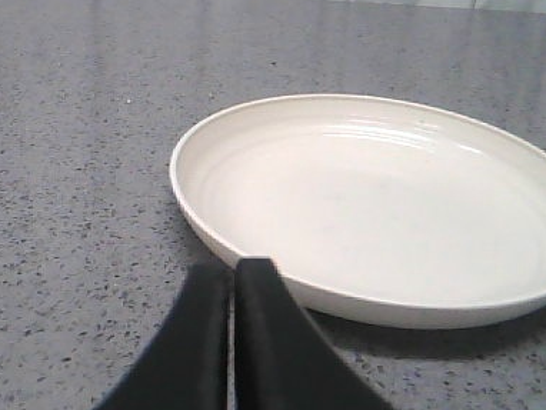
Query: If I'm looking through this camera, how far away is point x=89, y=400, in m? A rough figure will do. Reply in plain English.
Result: Relative to the camera, point x=89, y=400 sits at a depth of 0.24 m.
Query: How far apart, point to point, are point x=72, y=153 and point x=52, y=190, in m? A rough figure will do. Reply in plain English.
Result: Measured in 3D, the distance from point x=72, y=153 to point x=52, y=190 is 0.04 m.
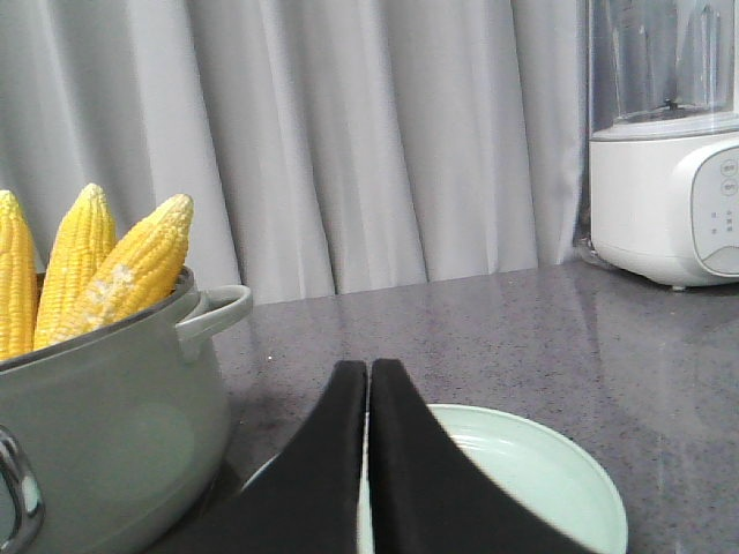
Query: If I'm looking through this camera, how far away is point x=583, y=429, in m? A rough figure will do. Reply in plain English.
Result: Relative to the camera, point x=583, y=429 sits at a depth of 0.39 m.
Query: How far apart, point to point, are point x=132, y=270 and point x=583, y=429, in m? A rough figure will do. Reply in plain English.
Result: Measured in 3D, the distance from point x=132, y=270 to point x=583, y=429 is 0.31 m.
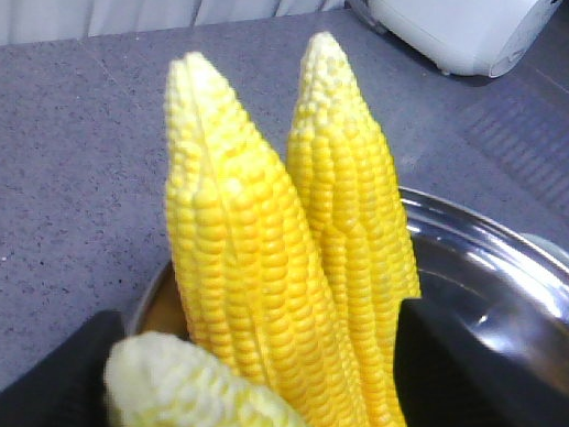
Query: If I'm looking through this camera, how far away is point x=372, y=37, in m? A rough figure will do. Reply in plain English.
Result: Relative to the camera, point x=372, y=37 sits at a depth of 0.74 m.
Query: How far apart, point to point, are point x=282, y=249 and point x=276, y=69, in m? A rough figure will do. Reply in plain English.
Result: Measured in 3D, the distance from point x=282, y=249 to point x=276, y=69 is 0.46 m.
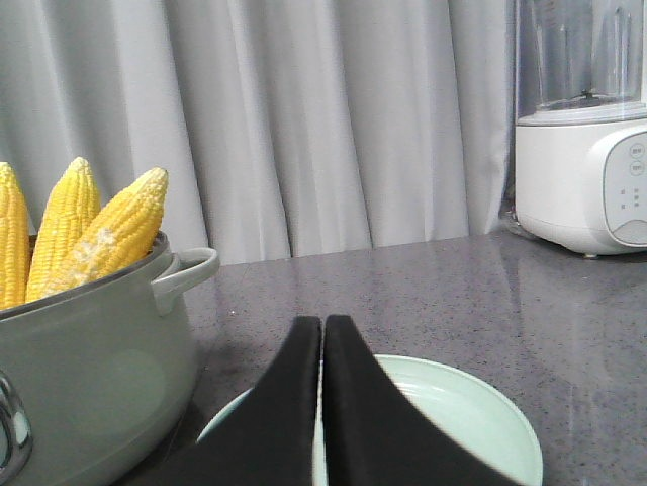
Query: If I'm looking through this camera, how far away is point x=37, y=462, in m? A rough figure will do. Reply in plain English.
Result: Relative to the camera, point x=37, y=462 sits at a depth of 0.26 m.
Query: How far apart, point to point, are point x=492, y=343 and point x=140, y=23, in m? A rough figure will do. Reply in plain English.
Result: Measured in 3D, the distance from point x=492, y=343 to point x=140, y=23 is 0.62 m.
